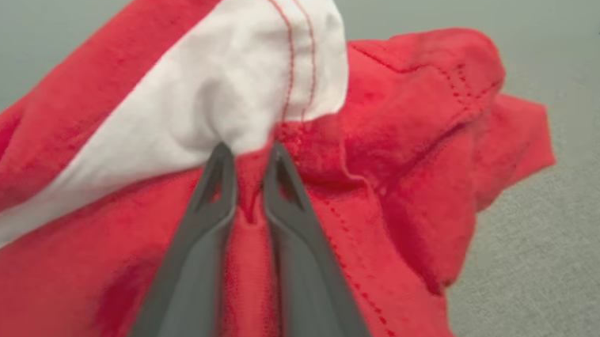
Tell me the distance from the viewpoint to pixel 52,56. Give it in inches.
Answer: 21.5 in.
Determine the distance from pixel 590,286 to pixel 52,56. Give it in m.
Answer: 0.682 m.
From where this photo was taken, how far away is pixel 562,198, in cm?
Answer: 32.1 cm.
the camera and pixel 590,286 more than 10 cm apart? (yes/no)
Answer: Yes.
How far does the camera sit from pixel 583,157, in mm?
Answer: 360 mm.
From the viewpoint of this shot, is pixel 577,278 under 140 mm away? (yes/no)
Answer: No.
